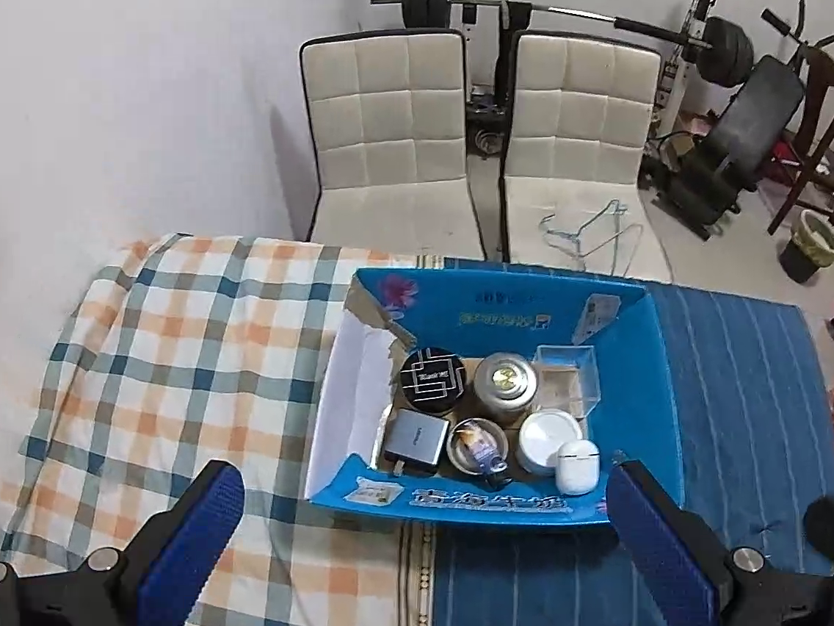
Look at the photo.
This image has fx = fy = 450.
Give the pixel coordinates of a white round jar.
Answer:
(x=548, y=438)
Find the grey charger block and give the pixel.
Answer:
(x=415, y=438)
